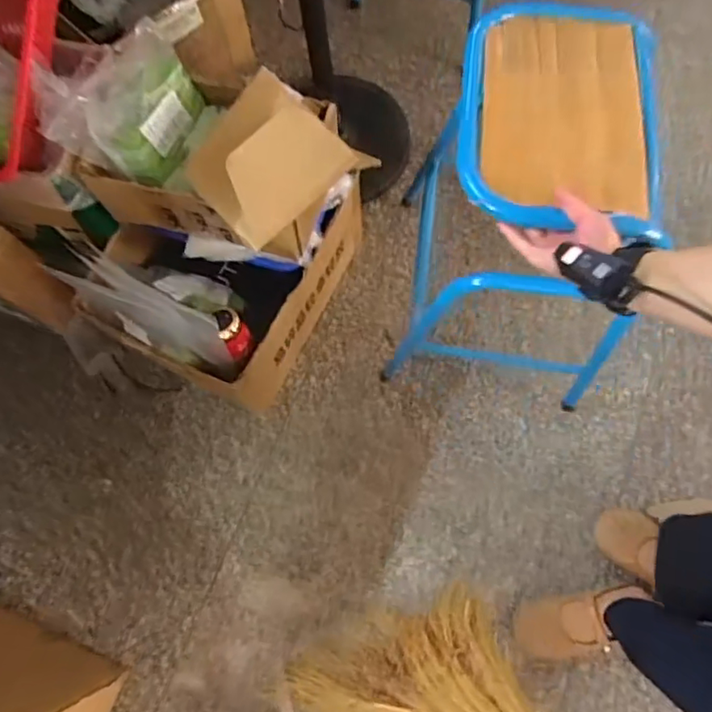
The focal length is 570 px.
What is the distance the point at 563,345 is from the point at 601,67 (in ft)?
1.602

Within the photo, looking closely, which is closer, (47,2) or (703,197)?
(47,2)

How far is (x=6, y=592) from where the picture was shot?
993 mm

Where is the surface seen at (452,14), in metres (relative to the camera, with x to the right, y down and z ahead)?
(0.228, -0.805, 1.348)

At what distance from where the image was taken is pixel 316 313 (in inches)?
45.80

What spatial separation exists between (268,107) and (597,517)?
2.733 feet

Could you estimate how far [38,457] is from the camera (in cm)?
106.9

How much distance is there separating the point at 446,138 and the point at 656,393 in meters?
0.596

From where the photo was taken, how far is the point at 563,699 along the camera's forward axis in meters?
0.899

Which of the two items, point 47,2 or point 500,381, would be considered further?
point 500,381

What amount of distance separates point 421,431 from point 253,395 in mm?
326

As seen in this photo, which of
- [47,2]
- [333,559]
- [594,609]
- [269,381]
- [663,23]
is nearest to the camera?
[47,2]

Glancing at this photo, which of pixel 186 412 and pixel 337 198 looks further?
pixel 186 412

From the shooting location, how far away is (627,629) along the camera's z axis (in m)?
0.775

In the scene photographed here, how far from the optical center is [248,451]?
1.051 metres

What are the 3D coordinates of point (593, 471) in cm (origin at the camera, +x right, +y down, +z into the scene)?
(42.2, 20.5, 101.3)

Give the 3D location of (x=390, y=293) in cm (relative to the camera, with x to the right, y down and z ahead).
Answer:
(6.8, -12.4, 113.1)

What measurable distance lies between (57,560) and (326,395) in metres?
0.553

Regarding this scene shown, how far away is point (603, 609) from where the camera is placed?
881 mm

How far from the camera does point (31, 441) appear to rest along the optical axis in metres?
1.081

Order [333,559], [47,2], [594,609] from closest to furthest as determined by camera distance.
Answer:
1. [47,2]
2. [594,609]
3. [333,559]

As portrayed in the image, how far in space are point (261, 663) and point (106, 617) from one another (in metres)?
0.274

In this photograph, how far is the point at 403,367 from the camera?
3.566 ft
